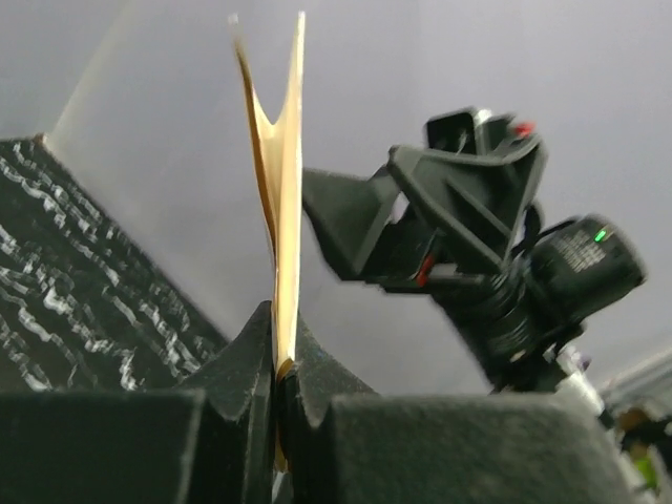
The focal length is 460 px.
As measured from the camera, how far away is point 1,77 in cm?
61.7

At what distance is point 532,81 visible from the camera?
683 millimetres

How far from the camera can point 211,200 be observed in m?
0.809

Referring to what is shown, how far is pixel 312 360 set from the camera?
9.5cm

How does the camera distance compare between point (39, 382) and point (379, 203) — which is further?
point (39, 382)

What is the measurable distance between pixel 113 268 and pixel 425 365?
0.575m

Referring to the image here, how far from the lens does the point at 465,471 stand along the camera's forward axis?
3.1 cm

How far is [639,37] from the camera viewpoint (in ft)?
2.117

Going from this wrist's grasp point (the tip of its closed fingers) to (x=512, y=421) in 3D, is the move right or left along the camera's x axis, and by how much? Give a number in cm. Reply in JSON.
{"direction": "right", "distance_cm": 3.2}

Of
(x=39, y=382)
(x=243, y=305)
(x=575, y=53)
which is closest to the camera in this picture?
(x=39, y=382)

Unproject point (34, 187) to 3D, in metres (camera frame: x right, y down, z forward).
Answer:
(-0.493, -0.106, 0.689)

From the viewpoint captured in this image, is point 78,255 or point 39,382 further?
point 78,255

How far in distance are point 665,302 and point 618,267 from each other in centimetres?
57.6

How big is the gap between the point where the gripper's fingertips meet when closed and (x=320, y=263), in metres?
0.663

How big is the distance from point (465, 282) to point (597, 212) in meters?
0.569

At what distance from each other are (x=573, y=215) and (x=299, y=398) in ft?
2.479

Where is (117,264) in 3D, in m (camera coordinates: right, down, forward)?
(-0.368, 0.020, 0.727)

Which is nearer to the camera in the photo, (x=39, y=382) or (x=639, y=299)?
(x=39, y=382)

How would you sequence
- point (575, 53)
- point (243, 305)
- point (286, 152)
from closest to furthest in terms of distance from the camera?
point (286, 152) < point (575, 53) < point (243, 305)

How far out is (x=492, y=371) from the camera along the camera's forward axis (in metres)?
0.354

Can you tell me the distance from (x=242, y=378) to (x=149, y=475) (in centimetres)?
5.5

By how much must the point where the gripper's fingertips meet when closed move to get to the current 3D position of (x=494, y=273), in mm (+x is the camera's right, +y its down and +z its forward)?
(96, -8, 86)

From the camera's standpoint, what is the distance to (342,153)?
0.756 m

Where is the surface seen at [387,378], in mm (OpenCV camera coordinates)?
(96, 239, 869)

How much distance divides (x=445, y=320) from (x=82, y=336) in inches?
23.01

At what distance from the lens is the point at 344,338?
0.854m

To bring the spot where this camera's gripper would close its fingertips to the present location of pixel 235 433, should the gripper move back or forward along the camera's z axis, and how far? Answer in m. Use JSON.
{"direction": "back", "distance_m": 0.104}
